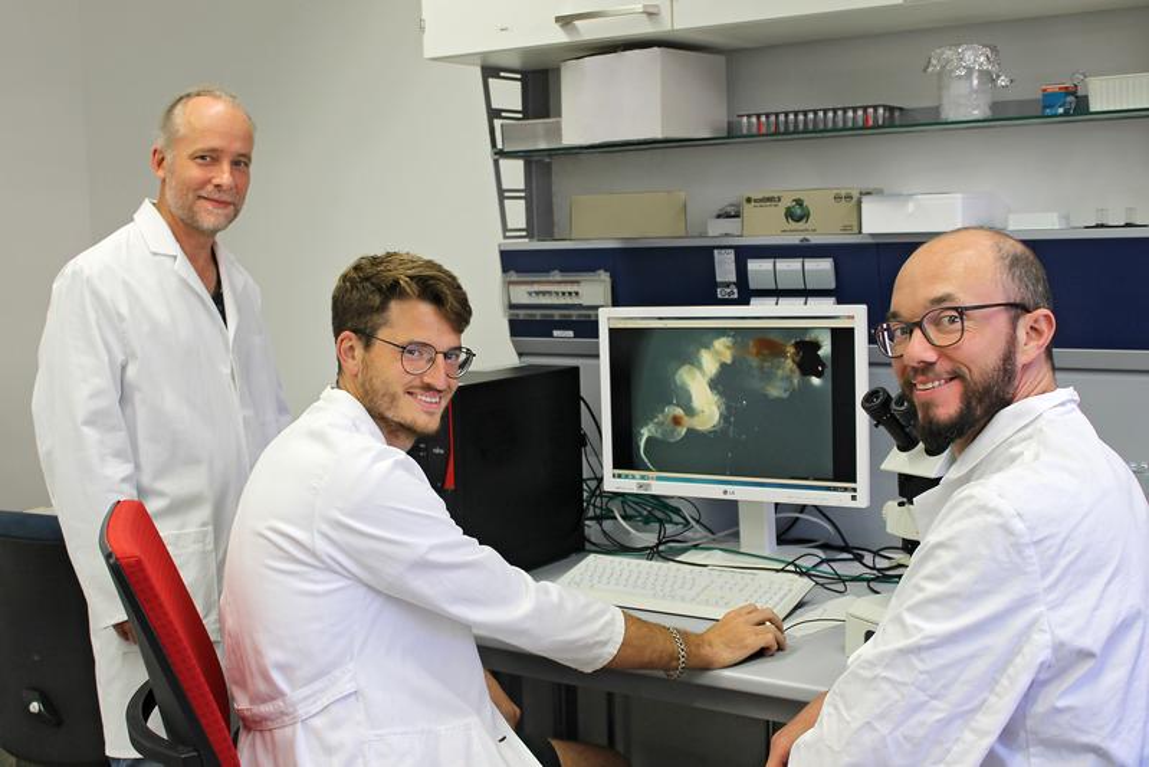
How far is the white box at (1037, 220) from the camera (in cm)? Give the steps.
Edge pixels: (1006, 221), (1069, 220)
Physical span ~ 11.1 cm
Span in the image = sqrt((1069 - 1006)**2 + (221 - 220)**2) = 63 px
Focal length ~ 1230 px
Depth = focal length * physical span / span in the image = 1230 * 11.1 / 63 = 216.7 cm
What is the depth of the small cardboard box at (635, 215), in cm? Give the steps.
Edge pixels: (570, 217), (686, 213)
Physical span ~ 25.3 cm
Span in the image = sqrt((686 - 570)**2 + (217 - 213)**2) = 116 px
Depth = focal length * physical span / span in the image = 1230 * 25.3 / 116 = 268.3 cm
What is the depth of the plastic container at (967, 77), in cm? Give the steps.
Edge pixels: (926, 72), (1005, 72)
Physical span ~ 14.1 cm
Span in the image = 1005 - 926 = 79 px
Depth = focal length * physical span / span in the image = 1230 * 14.1 / 79 = 219.5 cm
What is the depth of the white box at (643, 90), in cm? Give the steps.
Edge pixels: (560, 100), (727, 89)
Physical span ~ 32.7 cm
Span in the image = sqrt((727 - 560)**2 + (100 - 89)**2) = 167 px
Depth = focal length * physical span / span in the image = 1230 * 32.7 / 167 = 240.8 cm
